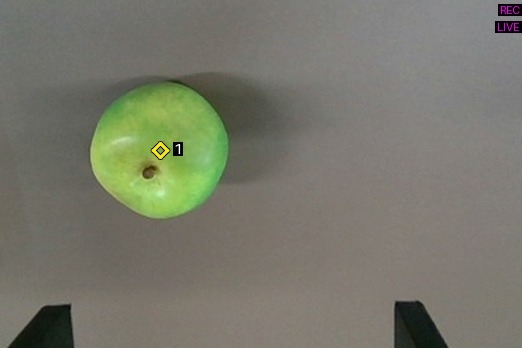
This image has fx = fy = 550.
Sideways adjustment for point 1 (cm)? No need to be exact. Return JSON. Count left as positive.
{"left_cm": 5}
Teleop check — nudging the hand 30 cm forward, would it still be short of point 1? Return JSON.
{"value": false}
